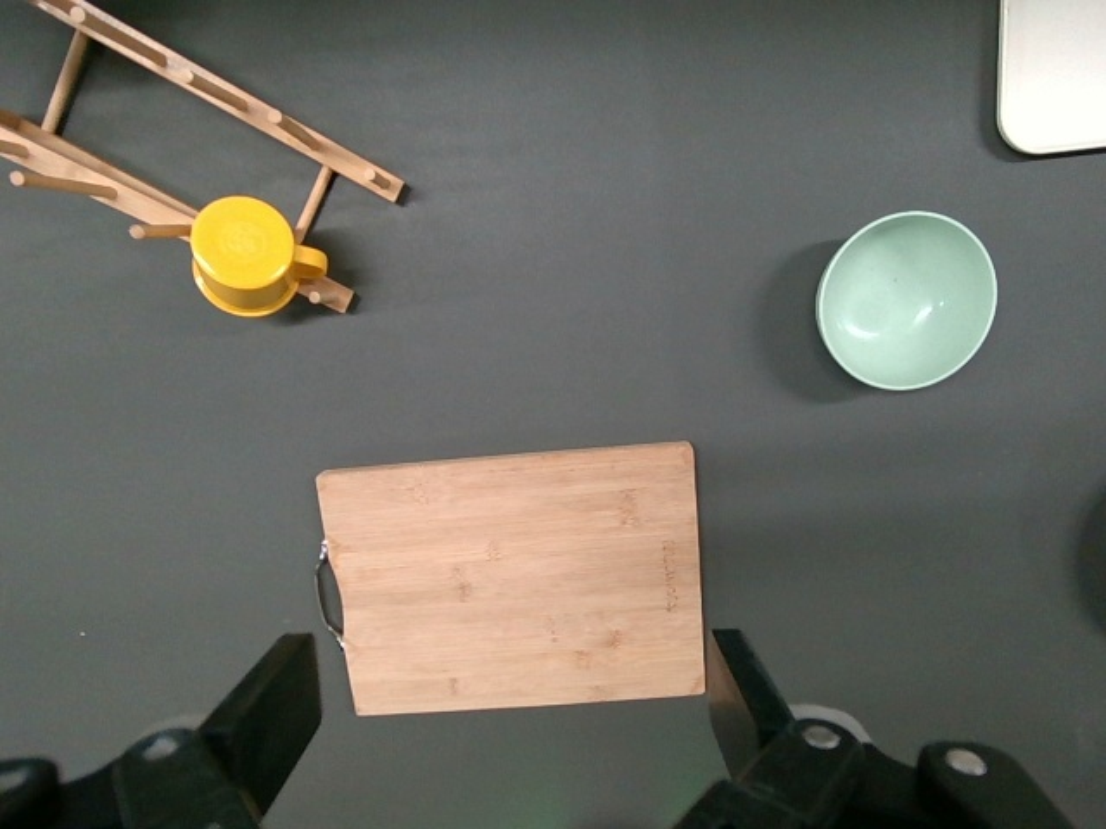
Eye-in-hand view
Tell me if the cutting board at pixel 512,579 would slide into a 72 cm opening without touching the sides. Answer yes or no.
Yes.
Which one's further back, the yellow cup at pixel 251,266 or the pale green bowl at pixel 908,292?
pale green bowl
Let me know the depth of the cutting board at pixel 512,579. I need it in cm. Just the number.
60.2
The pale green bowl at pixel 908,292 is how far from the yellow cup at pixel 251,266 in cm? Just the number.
50.9
